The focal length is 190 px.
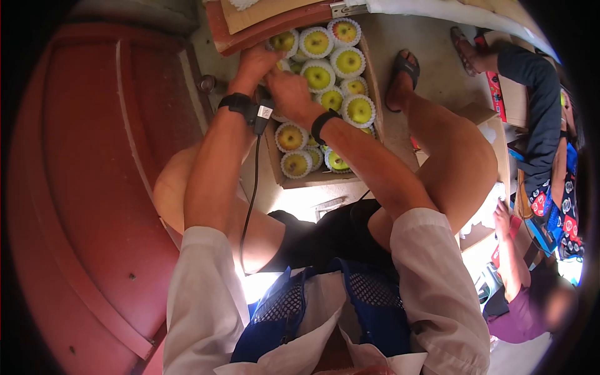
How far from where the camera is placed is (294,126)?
0.458m

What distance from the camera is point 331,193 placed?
72.7 centimetres

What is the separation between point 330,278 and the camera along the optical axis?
10.75 inches

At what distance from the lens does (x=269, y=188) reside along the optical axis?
0.775 metres

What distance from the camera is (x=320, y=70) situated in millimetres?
360

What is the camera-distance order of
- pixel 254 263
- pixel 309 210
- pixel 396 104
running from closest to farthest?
1. pixel 254 263
2. pixel 396 104
3. pixel 309 210

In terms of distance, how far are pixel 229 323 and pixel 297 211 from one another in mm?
574

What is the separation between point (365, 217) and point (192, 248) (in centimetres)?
35.5

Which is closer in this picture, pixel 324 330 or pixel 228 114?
pixel 324 330

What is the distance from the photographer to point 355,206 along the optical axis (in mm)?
459

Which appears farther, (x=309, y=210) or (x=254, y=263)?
(x=309, y=210)

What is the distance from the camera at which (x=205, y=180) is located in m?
0.251

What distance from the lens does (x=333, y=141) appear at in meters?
0.318

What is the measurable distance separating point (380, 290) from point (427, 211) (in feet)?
0.423

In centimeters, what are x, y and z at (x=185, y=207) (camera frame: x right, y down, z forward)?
(-16.7, 2.0, 24.9)

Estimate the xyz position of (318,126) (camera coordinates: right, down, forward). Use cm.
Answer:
(3.7, -12.4, 33.4)

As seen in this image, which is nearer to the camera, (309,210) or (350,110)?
(350,110)

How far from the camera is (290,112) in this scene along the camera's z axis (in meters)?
0.360

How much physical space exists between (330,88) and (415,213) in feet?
1.114

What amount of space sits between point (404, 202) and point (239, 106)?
287 millimetres

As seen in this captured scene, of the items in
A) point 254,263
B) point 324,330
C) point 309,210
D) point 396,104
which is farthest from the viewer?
point 309,210

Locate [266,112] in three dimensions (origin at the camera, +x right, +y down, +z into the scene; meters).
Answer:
(-0.056, -0.144, 0.316)

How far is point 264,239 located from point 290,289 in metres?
0.150
